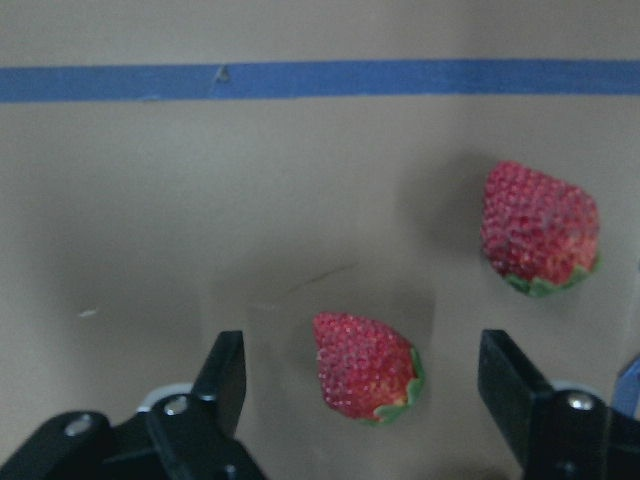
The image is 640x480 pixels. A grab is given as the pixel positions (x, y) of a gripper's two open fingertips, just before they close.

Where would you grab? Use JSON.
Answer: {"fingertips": [[445, 224], [608, 223]]}

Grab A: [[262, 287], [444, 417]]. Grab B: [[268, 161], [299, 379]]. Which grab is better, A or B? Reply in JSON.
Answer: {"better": "A", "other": "slips"}

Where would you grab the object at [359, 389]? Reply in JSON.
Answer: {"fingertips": [[286, 368], [449, 340]]}

